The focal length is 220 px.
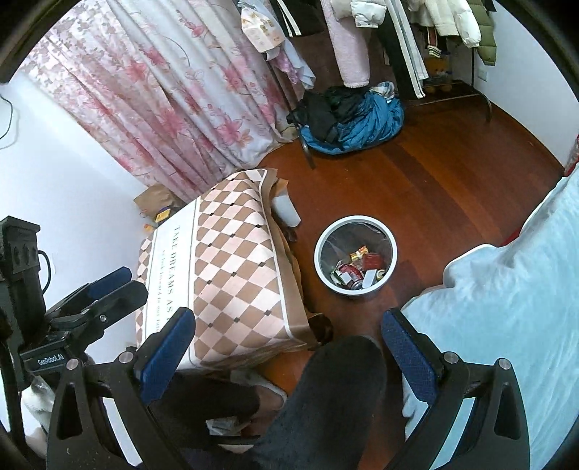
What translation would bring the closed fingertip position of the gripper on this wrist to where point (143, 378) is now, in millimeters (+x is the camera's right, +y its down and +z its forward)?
(-56, 14, -70)

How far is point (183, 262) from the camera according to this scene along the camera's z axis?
0.665 meters

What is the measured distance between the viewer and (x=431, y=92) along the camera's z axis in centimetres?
117.2

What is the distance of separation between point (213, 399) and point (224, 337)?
0.247m

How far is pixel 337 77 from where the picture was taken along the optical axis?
3.760 feet

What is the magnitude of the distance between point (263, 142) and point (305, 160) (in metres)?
0.334

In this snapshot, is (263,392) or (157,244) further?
(157,244)

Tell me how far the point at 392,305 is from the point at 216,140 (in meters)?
1.342

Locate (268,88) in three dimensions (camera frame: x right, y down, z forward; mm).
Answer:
(-122, -936, 1090)

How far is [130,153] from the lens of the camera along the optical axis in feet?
2.979

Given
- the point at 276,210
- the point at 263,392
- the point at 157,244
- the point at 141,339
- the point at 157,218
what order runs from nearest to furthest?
the point at 141,339, the point at 263,392, the point at 157,244, the point at 276,210, the point at 157,218

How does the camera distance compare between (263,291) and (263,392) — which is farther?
(263,392)

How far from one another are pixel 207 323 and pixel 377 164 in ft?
3.632

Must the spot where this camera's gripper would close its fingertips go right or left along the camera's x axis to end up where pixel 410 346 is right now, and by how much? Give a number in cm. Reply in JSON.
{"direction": "right", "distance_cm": 5.2}

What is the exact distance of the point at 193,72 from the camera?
856mm

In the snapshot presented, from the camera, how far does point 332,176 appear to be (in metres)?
1.180

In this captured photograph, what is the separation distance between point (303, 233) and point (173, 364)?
102.2 centimetres

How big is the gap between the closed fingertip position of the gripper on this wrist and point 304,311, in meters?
0.362

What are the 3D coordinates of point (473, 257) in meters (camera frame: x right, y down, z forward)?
(0.353, 0.025, 0.319)

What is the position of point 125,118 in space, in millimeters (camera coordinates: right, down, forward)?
(-814, -630, 754)

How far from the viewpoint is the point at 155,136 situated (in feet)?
3.110

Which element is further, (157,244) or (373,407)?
(157,244)

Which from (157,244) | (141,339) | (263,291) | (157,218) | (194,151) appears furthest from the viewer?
(157,218)

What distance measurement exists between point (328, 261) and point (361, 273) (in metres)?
0.138

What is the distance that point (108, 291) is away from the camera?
17.5 cm

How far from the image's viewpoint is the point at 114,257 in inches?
38.53

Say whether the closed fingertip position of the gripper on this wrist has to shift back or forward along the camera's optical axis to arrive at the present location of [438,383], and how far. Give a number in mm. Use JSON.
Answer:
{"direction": "back", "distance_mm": 72}
